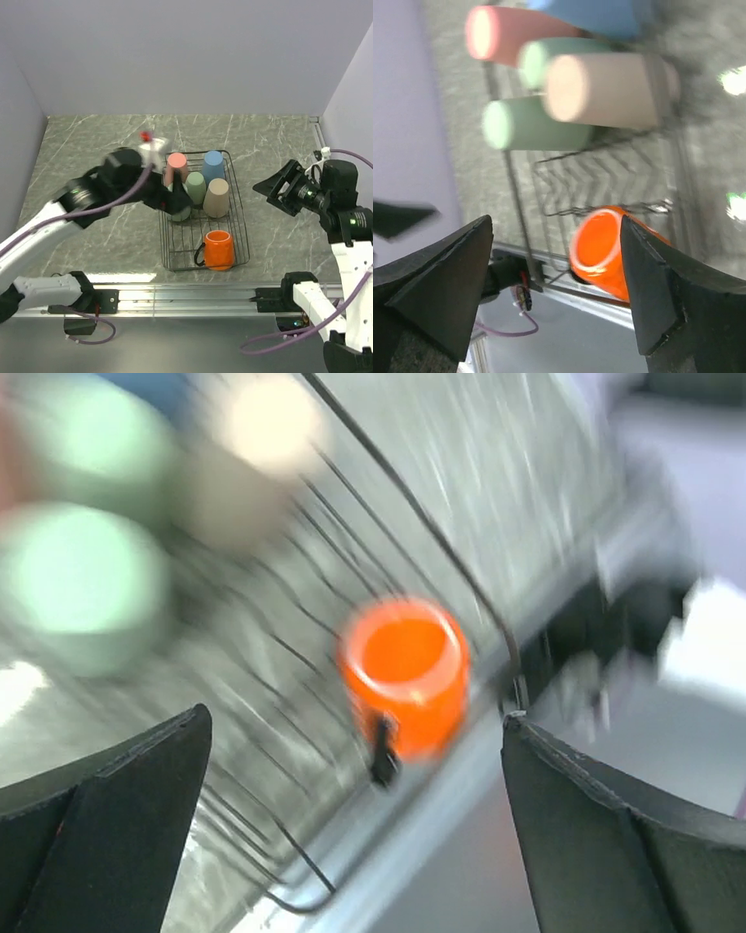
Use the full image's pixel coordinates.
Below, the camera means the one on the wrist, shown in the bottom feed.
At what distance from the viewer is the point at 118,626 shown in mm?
244

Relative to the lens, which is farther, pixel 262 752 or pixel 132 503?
pixel 262 752

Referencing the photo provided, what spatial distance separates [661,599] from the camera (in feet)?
1.43

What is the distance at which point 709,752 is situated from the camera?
2.208 ft

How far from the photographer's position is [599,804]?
8.3 centimetres

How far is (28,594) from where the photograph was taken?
22.4 centimetres

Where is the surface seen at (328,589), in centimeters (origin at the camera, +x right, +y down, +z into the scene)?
(-3.9, -5.6, 45.6)

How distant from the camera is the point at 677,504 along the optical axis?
0.66 meters

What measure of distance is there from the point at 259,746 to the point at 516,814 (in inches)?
12.39

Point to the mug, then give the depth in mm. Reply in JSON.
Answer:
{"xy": [405, 664], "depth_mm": 335}

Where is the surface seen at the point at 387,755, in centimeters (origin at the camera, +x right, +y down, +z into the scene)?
(0.9, 6.6, 32.4)

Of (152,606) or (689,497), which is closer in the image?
(152,606)

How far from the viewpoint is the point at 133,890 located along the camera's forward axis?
0.10 metres

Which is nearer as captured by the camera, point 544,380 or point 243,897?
point 243,897

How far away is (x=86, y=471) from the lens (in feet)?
0.86

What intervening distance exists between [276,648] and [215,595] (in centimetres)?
6.6

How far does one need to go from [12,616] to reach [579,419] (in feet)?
2.08

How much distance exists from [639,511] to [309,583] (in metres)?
0.46
